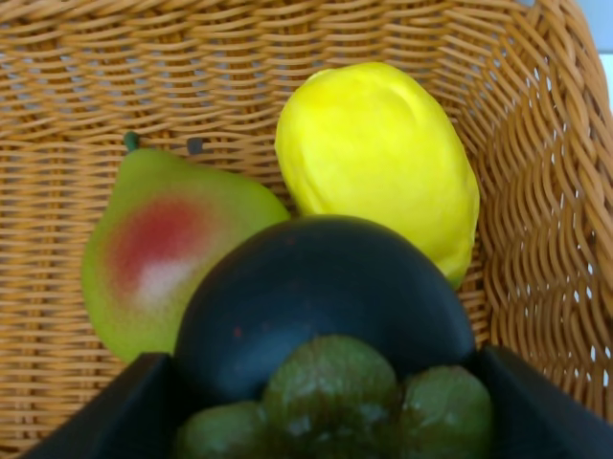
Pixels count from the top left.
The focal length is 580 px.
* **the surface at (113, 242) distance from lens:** 18.6cm
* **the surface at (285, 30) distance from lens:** 23.7cm
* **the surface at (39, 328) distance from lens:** 25.1cm
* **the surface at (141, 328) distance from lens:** 17.8cm
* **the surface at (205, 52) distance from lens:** 24.0cm
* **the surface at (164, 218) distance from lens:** 18.3cm
